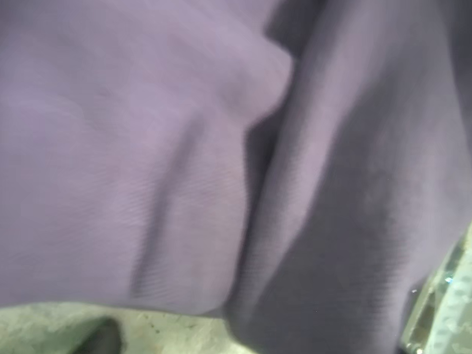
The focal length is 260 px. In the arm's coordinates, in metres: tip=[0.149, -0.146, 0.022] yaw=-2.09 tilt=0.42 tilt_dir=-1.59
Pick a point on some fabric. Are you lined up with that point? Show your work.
Fabric: at (192, 131)
Going straight down, the gripper lands at: (236, 324)
Gap right in the picture ≈ -0.012 m
Gap up in the picture ≈ 0.067 m
Picture right, in the arm's axes = (cos(yaw), sin(yaw)) = (cos(-2.09), sin(-2.09)) = (-0.496, -0.868)
Picture up, in the arm's axes = (-sin(yaw), cos(yaw)) = (0.868, -0.496)
Move = gap right * picture right + gap up * picture up = -0.012 * (-0.496, -0.868) + 0.067 * (0.868, -0.496) = (0.064, -0.023) m
New position = tip + move = (0.149, -0.146) + (0.064, -0.023) = (0.213, -0.169) m
Distance to move = sqrt(0.064^2 + (-0.023)^2) = 0.068 m
Lined up (within 0.02 m)? 0.068 >= 0.02, so no
